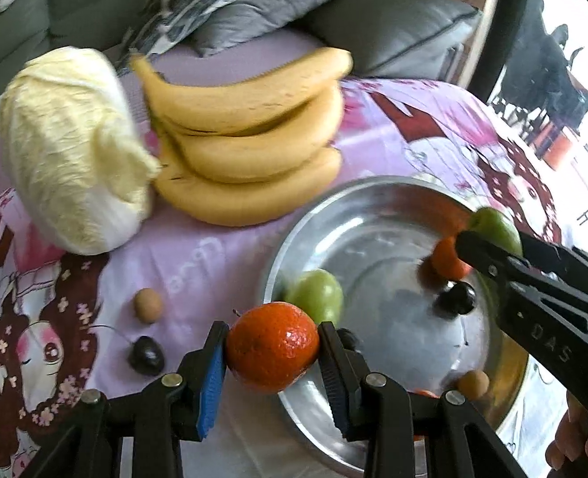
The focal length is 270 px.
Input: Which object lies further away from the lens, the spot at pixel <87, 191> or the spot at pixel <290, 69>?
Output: spot at pixel <290, 69>
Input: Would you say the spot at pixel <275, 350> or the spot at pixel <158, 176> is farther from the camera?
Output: spot at pixel <158, 176>
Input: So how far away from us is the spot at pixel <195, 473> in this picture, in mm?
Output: 128
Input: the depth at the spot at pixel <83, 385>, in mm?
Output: 150
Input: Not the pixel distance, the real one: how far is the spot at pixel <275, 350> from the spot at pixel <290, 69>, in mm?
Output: 198
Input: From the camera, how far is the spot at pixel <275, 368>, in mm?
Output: 94
